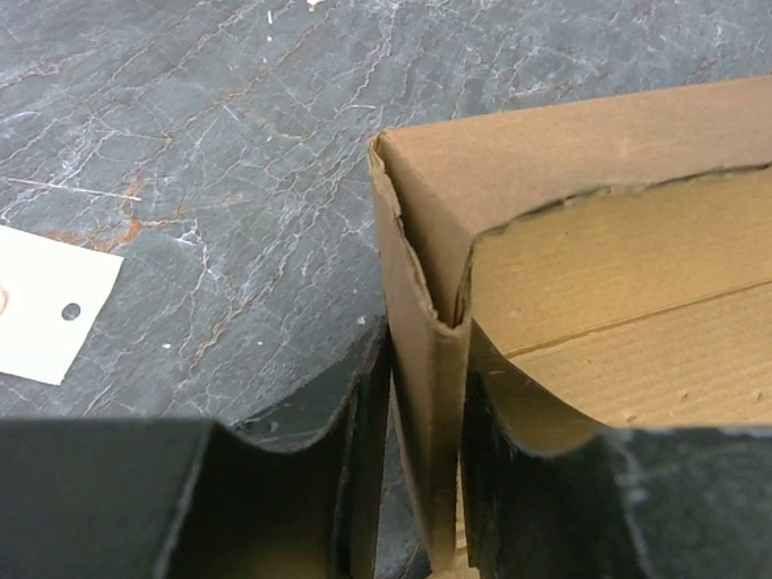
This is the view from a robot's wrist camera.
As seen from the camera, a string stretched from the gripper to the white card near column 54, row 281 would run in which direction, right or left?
Left.
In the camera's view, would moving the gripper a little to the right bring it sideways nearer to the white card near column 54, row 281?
No.
